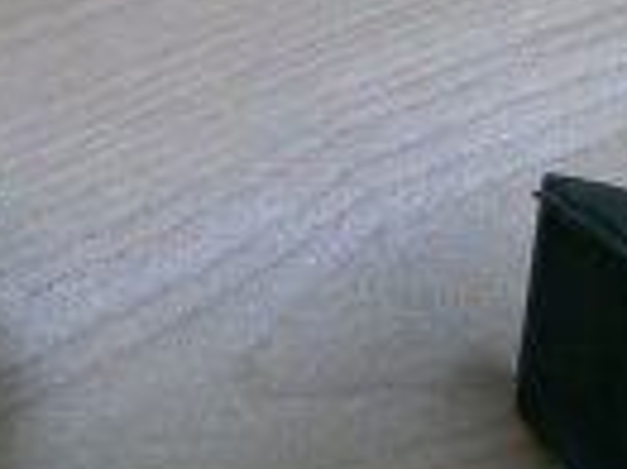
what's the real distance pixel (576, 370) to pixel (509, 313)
3.1 cm.
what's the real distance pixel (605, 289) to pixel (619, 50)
6.3 cm.
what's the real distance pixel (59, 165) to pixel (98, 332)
2.2 cm.
